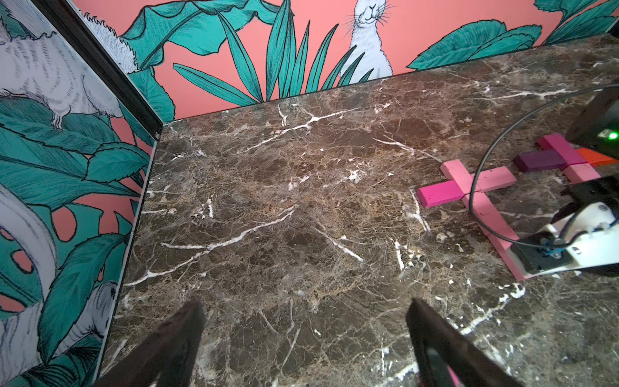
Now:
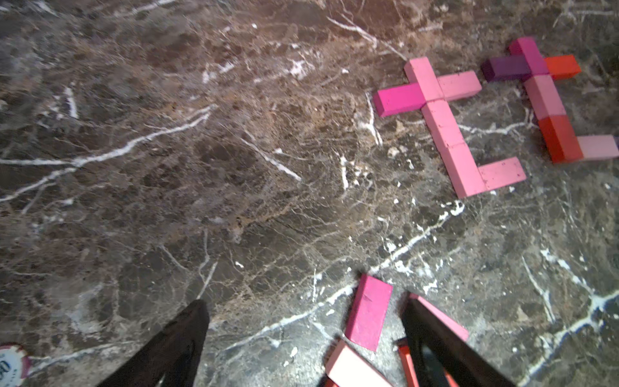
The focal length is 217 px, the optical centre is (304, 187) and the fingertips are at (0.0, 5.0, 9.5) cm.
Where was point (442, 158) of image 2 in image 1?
[490, 241]
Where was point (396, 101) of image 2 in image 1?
[437, 195]
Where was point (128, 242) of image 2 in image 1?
[238, 307]
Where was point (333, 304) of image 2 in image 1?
[402, 381]
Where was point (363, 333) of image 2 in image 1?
out of view
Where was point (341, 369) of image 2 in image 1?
out of view
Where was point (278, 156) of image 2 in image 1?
[343, 241]
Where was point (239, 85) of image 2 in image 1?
[313, 190]
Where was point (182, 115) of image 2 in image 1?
[275, 213]
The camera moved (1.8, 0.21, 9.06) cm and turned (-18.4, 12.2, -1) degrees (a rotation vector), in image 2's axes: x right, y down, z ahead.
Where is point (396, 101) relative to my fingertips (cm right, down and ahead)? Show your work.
Same point in image 1: (437, 195)
Lens distortion: small, but non-square pixels can throw off triangulation
Depth ≈ 27.5 cm
Right of the camera ≈ 11.7 cm
Down from the camera ≈ -10.2 cm
Offset = (right, down, depth) − fingertips = (11.7, -10.2, 27.5) − (0.0, 5.0, 9.5) = (11.7, -15.2, 18.0) cm
Is that point where the fingertips would close? no
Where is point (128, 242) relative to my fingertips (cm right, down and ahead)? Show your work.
Same point in image 1: (238, 307)
Lens distortion: small
Corrected for the turn = (238, 307) rotated by (18.4, -12.2, 1) degrees = (193, 232)
Shift in x = 193 − 128 = 65 px
Pixels from centre = 193 − 304 = -111 px
Depth = (focal length × move right − pixels from centre × move ahead) ÷ shift = (217 × 1.8 − (-111) × 9.06) ÷ 65 = (390.6 − (-1005.66)) ÷ 65 = 1396.26 ÷ 65 = 21.5 cm
Right of the camera ≈ -17.4 cm
Down from the camera ≈ 5.1 cm
Offset = (right, down, depth) − fingertips = (-17.4, 5.1, 21.5) − (0.0, 5.0, 9.5) = (-17.4, 0.1, 12.0) cm
Is that point where the fingertips would close? no
